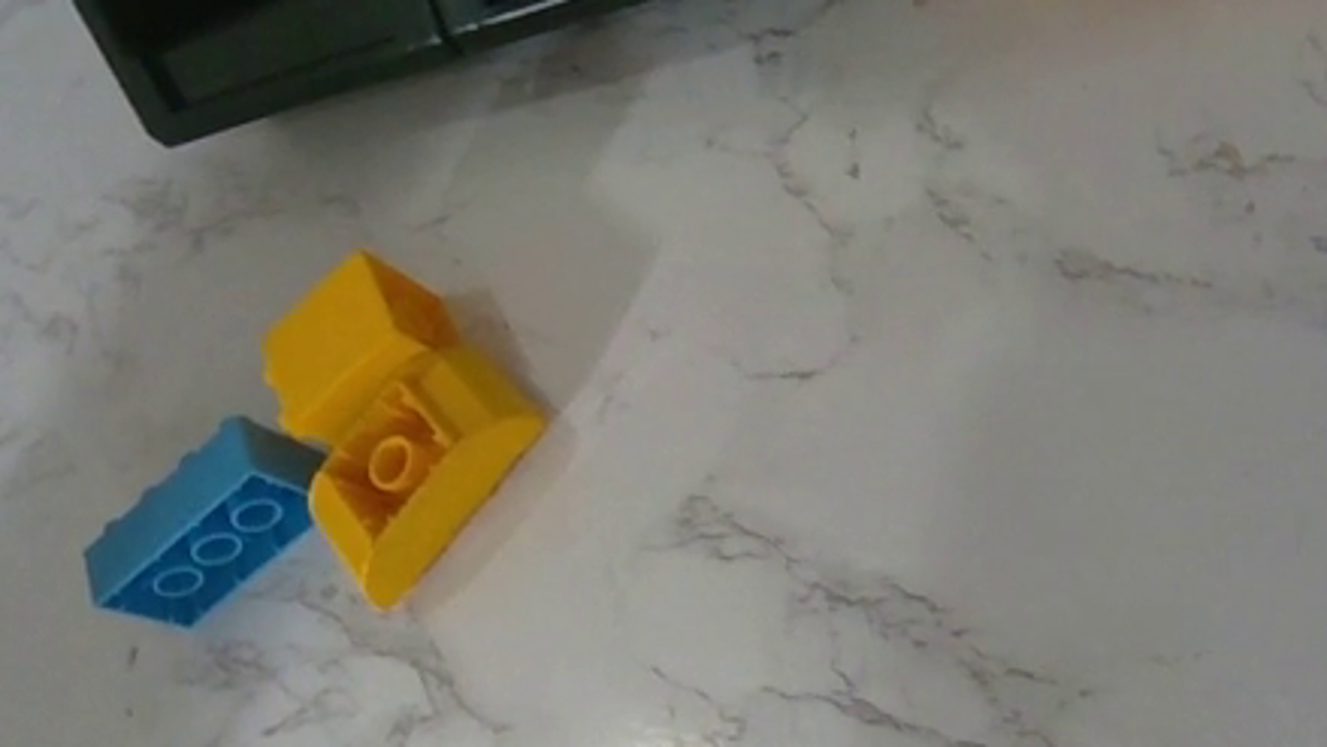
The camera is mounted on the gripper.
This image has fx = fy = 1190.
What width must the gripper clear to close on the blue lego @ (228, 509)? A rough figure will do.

~4 centimetres

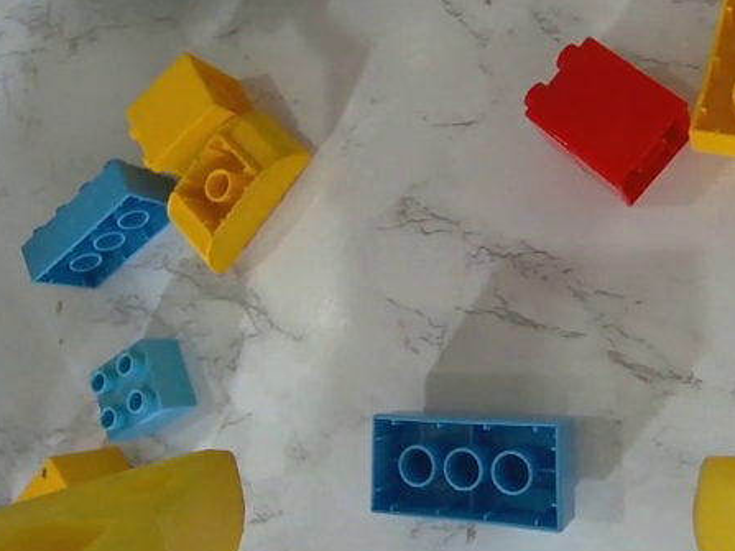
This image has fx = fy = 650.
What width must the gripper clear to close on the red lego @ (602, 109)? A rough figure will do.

~3 centimetres

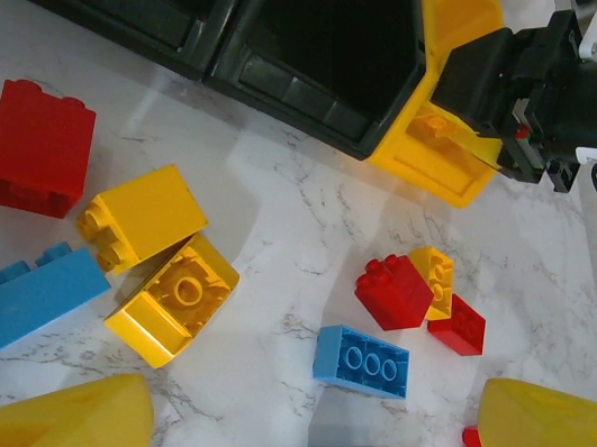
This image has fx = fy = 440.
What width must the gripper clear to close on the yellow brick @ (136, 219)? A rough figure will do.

~3 centimetres

